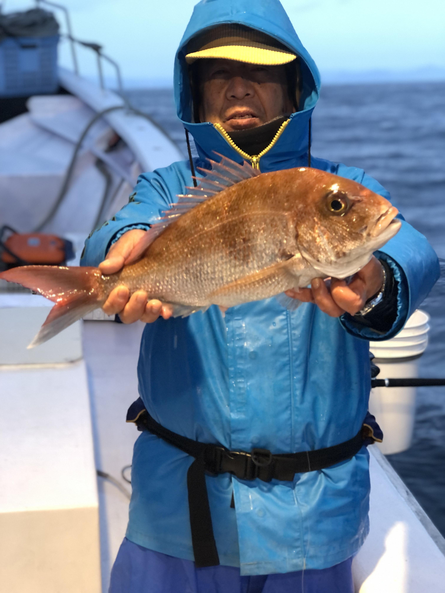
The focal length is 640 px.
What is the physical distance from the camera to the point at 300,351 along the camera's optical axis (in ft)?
6.02

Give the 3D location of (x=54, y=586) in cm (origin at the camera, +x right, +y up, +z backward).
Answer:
(-54, -93, -204)

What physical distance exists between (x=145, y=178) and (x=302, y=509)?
3.75 feet

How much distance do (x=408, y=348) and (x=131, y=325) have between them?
7.18 feet

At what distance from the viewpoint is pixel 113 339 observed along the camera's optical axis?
4.64m

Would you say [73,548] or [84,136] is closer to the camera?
[73,548]

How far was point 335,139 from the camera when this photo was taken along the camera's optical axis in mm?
29812

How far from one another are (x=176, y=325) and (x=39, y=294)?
1.55 feet

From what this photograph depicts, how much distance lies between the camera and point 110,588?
6.78 feet

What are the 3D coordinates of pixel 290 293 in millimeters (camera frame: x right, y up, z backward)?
(168, 8, -1575)

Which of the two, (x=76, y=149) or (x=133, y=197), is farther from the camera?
(x=76, y=149)

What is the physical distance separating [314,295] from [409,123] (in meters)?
36.0

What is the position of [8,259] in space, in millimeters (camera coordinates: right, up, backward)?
(-1812, 309, -5379)

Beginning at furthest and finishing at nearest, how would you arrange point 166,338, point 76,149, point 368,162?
point 368,162
point 76,149
point 166,338

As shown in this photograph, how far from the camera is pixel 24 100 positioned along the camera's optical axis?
873 centimetres

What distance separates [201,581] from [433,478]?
4231mm

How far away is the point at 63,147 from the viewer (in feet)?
25.1

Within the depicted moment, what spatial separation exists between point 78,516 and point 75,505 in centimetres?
4

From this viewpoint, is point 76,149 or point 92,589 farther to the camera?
point 76,149

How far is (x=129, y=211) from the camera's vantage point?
6.21ft

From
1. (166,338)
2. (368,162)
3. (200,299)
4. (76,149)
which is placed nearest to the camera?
(200,299)

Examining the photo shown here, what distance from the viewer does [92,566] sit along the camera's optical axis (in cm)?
205

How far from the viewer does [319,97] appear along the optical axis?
2156 millimetres
